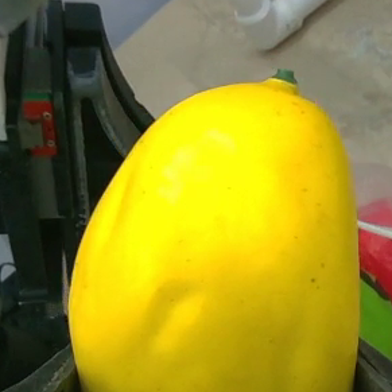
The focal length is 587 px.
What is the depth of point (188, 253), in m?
0.102
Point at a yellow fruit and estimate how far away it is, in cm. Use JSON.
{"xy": [218, 302], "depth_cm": 10.1}
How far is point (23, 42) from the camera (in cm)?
18.1
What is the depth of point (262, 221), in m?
0.104
